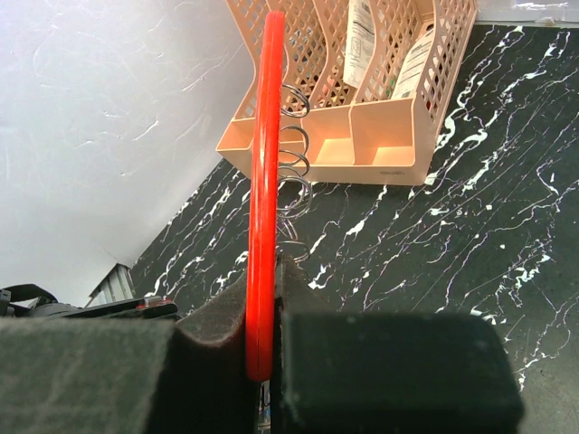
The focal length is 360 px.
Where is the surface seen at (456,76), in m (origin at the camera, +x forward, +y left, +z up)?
(0.496, -0.234, 0.202)

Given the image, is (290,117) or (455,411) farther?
(290,117)

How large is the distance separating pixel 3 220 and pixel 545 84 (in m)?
0.83

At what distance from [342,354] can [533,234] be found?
1.268 ft

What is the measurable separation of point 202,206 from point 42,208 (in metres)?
0.28

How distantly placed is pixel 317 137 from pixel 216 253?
0.839 ft

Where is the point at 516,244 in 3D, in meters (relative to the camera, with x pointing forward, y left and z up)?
(0.351, -0.225, -0.024)

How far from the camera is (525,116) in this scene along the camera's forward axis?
412 millimetres

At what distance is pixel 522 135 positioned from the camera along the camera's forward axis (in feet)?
1.32

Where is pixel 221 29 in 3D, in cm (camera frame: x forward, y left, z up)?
(66.1, 12.9, 35.7)

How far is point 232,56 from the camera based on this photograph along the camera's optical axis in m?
0.69

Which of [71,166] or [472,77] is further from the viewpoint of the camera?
[71,166]

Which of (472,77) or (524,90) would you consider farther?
(472,77)

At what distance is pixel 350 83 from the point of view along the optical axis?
52.0 centimetres

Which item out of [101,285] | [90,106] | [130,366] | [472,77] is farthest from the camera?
[101,285]

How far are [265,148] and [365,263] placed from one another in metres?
0.36

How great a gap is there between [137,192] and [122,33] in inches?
11.26

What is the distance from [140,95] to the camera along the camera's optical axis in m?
0.64

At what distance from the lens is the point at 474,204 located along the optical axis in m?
0.39

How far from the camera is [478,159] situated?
1.374ft

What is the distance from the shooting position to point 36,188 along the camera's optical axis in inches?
24.09

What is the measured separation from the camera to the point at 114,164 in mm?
664

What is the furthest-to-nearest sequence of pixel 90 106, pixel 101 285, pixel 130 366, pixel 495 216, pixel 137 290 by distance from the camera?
pixel 101 285
pixel 137 290
pixel 90 106
pixel 495 216
pixel 130 366
